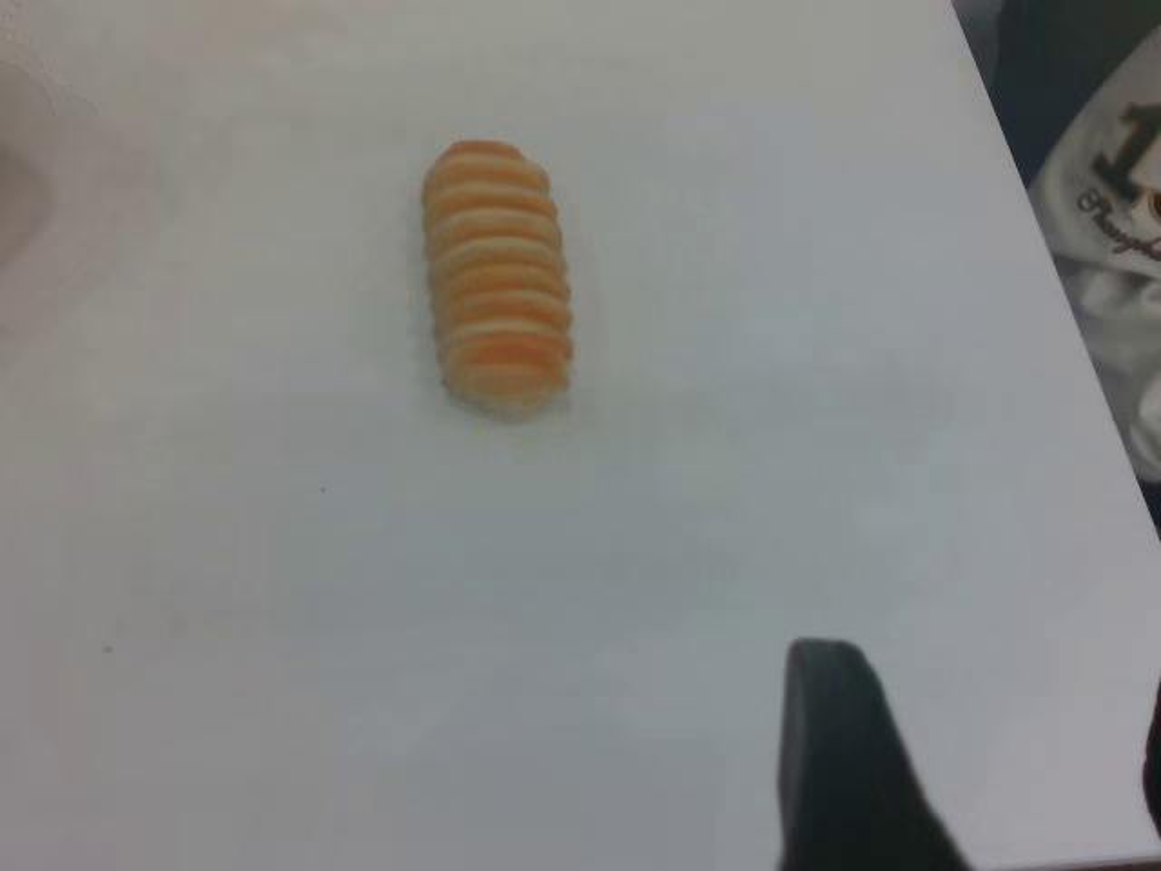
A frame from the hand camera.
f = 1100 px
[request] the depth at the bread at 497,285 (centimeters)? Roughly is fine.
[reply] 49
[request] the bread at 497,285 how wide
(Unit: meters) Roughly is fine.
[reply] 0.06
